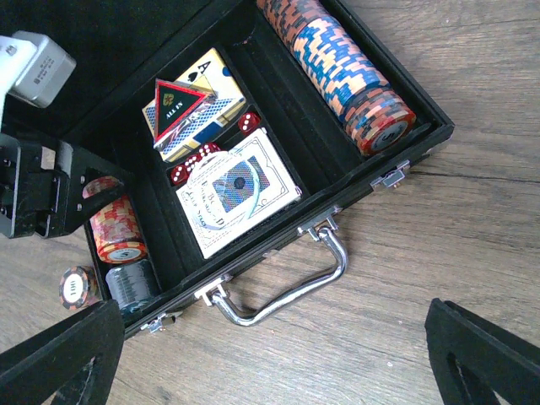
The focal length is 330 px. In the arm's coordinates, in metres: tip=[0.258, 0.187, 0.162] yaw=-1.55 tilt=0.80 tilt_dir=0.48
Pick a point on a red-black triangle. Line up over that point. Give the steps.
Red-black triangle: pixel (177, 100)
Where the gripper would land: (361, 303)
Error right in the picture ≈ -0.136 m
Error up in the picture ≈ 0.164 m
Picture right, in the arm's axes = (cos(yaw), sin(yaw)) = (cos(-1.55), sin(-1.55)) = (0.021, -1.000)
Picture up, in the arm's axes = (-sin(yaw), cos(yaw)) = (1.000, 0.021)
Move = error right · picture right + error up · picture up = -0.136 · (0.021, -1.000) + 0.164 · (1.000, 0.021) = (0.161, 0.139) m
New position = tip + move = (0.258, 0.187) + (0.161, 0.139) = (0.419, 0.326) m
Distance to move = √(0.161² + 0.139²) = 0.213 m
Lined up already (within 0.02 m)? 0.213 ≥ 0.02, so no
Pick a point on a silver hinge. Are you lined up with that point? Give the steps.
Silver hinge: pixel (392, 179)
Where the gripper would land: (361, 303)
Error right in the picture ≈ 0.029 m
Error up in the picture ≈ 0.075 m
Picture right, in the arm's axes = (cos(yaw), sin(yaw)) = (cos(-1.55), sin(-1.55)) = (0.021, -1.000)
Picture up, in the arm's axes = (-sin(yaw), cos(yaw)) = (1.000, 0.021)
Move = error right · picture right + error up · picture up = 0.029 · (0.021, -1.000) + 0.075 · (1.000, 0.021) = (0.076, -0.027) m
New position = tip + move = (0.258, 0.187) + (0.076, -0.027) = (0.334, 0.160) m
Distance to move = √(0.076² + (-0.027)²) = 0.081 m
Lined up (within 0.02 m)? 0.081 ≥ 0.02, so no
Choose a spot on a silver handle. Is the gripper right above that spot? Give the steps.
Silver handle: pixel (214, 294)
Where the gripper would land: (361, 303)
Error right in the picture ≈ -0.100 m
Error up in the picture ≈ 0.005 m
Picture right, in the arm's axes = (cos(yaw), sin(yaw)) = (cos(-1.55), sin(-1.55)) = (0.021, -1.000)
Picture up, in the arm's axes = (-sin(yaw), cos(yaw)) = (1.000, 0.021)
Move = error right · picture right + error up · picture up = -0.100 · (0.021, -1.000) + 0.005 · (1.000, 0.021) = (0.003, 0.100) m
New position = tip + move = (0.258, 0.187) + (0.003, 0.100) = (0.261, 0.287) m
Distance to move = √(0.003² + 0.100²) = 0.100 m
Lined up (within 0.02 m)? 0.100 ≥ 0.02, so no
